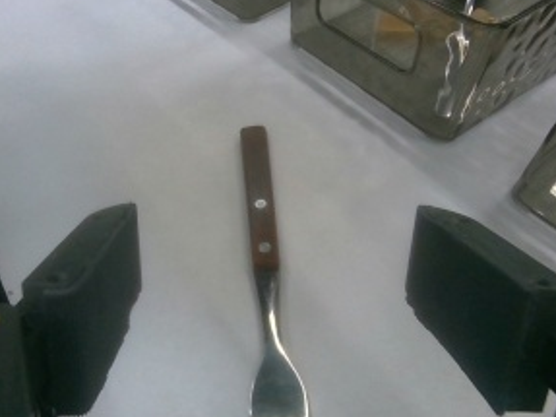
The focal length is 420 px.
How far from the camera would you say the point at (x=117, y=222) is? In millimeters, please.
87
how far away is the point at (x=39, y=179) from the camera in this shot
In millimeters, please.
245
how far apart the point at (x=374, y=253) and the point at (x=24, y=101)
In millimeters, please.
264
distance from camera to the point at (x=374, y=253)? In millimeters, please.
218
